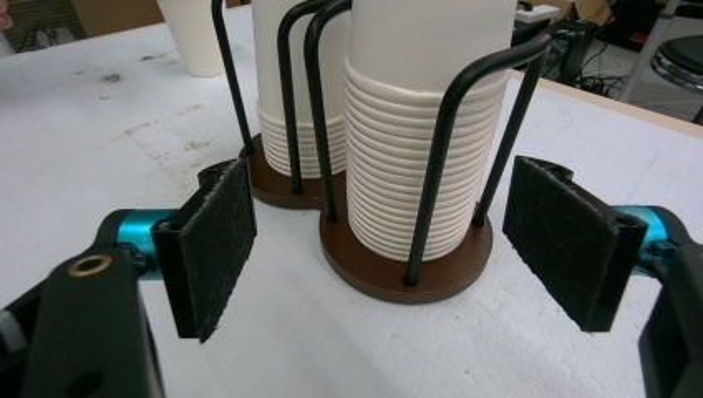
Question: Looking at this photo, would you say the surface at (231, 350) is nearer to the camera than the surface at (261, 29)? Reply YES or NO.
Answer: YES

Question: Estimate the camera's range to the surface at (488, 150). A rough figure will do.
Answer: 18 cm

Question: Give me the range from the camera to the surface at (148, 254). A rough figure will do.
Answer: 8 cm

